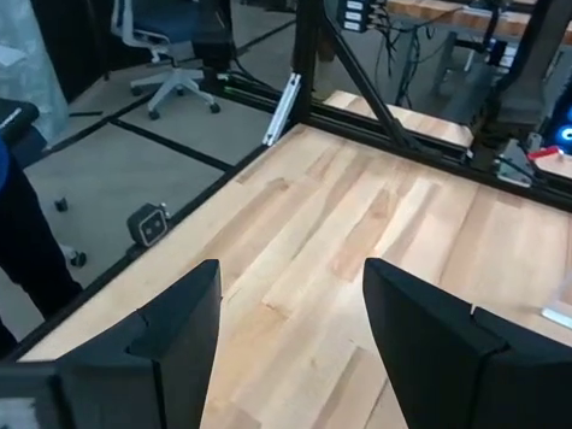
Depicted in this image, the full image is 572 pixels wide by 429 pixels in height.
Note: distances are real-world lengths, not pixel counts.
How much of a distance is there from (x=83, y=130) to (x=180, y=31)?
0.862 metres

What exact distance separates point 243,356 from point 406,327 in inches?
16.11

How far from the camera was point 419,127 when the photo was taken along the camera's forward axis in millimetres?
844

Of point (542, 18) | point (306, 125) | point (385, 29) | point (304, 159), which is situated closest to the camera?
point (542, 18)

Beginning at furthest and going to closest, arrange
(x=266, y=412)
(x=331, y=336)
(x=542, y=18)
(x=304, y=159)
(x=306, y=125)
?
(x=306, y=125), (x=304, y=159), (x=542, y=18), (x=331, y=336), (x=266, y=412)

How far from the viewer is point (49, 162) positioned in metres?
2.127

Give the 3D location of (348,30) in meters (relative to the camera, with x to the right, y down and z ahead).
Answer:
(0.293, -0.865, 1.850)

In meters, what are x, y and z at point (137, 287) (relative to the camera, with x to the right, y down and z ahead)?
(-0.202, 0.099, 0.522)

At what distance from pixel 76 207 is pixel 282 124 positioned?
148.3 centimetres

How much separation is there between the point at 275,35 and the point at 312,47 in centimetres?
331.0

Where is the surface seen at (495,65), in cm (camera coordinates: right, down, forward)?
(135.5, -96.4, 259.1)

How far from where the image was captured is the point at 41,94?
218.3cm

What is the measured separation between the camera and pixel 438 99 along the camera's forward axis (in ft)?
8.510

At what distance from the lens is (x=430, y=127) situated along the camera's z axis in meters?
0.846

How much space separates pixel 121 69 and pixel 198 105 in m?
0.862

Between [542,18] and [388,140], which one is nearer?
[542,18]

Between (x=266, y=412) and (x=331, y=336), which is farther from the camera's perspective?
(x=331, y=336)

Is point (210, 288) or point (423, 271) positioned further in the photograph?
point (423, 271)

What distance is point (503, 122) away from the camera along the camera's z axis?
0.633m

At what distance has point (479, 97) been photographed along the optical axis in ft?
8.545

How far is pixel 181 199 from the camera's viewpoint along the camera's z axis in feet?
6.351

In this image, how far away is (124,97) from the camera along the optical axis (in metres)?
2.717

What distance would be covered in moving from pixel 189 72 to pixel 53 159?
3.493ft
